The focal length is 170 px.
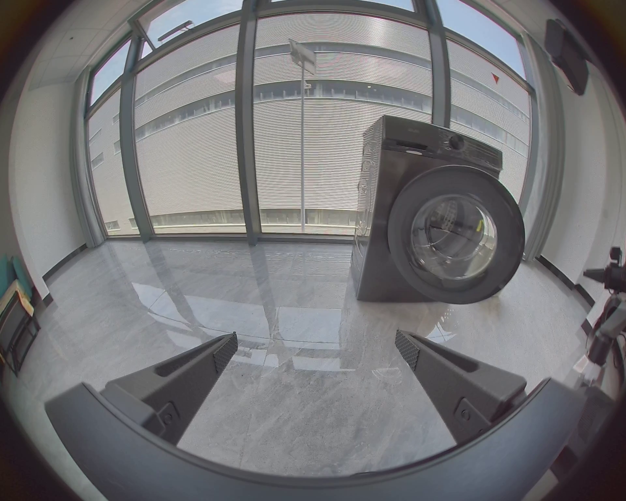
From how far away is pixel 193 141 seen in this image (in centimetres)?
111.7

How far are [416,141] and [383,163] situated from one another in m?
0.14

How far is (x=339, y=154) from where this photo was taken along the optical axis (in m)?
1.17

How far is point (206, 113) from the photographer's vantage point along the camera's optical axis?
39.24 inches

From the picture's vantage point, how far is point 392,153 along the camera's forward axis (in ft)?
1.63

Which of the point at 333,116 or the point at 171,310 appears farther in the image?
the point at 333,116

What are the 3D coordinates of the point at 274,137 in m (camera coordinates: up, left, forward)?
(0.859, 0.292, 1.136)

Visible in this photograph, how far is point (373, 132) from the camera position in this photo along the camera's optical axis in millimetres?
571

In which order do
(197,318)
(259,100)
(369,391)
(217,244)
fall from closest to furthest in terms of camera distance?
(369,391) → (197,318) → (259,100) → (217,244)

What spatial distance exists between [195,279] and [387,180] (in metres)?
1.23

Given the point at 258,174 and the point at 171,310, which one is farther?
the point at 258,174

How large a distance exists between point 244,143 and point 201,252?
0.96 metres

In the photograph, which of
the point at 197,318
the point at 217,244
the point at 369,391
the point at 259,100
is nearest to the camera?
the point at 369,391

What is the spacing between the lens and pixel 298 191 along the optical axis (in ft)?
4.38

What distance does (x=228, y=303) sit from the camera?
2.712 ft

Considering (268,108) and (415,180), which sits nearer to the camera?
(415,180)

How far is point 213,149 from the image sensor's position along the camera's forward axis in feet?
3.80

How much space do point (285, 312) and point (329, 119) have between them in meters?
1.31

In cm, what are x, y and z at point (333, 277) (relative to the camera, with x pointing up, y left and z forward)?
(-17.3, -13.2, 103.8)

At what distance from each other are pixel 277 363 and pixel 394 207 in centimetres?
73.2

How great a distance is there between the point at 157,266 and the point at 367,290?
1.58 metres

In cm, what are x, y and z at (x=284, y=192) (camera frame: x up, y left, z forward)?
(47.2, 23.3, 134.5)

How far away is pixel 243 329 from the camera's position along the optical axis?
69.2 cm
